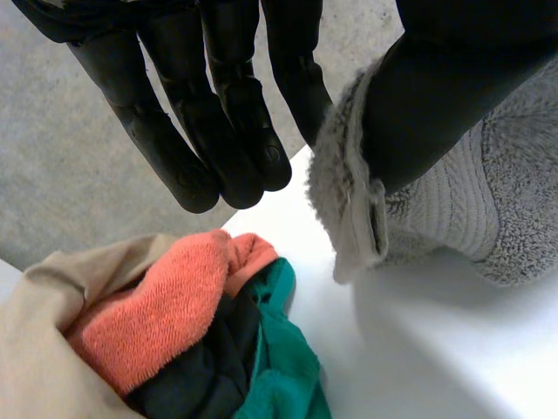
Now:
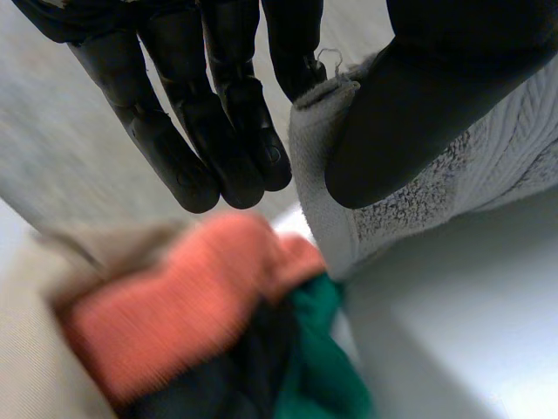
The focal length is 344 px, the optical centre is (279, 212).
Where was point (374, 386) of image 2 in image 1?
[322, 350]
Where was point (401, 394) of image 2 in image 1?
[341, 353]
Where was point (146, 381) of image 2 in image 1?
[143, 374]
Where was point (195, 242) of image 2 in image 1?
[166, 261]
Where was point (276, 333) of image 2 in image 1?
[242, 321]
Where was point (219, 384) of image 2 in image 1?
[199, 368]
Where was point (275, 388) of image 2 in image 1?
[245, 364]
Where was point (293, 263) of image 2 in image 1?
[250, 261]
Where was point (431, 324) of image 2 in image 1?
[360, 296]
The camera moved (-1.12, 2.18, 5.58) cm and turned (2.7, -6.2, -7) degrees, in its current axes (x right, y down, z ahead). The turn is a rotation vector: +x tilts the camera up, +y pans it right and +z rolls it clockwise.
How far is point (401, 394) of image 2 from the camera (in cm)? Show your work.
In image 1: (341, 353)
Lens distortion: small
With the camera's turn undone = (341, 353) rotated by (-2.7, 6.2, 7) degrees = (362, 385)
Parallax in x = 362 - 401 = -39 px
Pixels from centre = 362 - 279 = 83 px
Depth = (focal length * move right - pixels from centre * move ahead) / parallax = (344 * (-1.12) - 83 * 5.58) / (-39) = (-385.28 - 463.14) / (-39) = -848.42 / (-39) = 21.8 cm
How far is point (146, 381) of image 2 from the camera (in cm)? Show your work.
In image 1: (143, 374)
Lens distortion: small
With the camera's turn undone = (143, 374) rotated by (-2.7, 6.2, 7) degrees = (163, 372)
Parallax in x = 163 - 146 = 17 px
Pixels from centre = 163 - 279 = -116 px
Depth = (focal length * move right - pixels from centre * move ahead) / parallax = (344 * (-1.12) - (-116) * 5.58) / 17 = (-385.28 - (-647.28)) / 17 = 262 / 17 = 15.4 cm
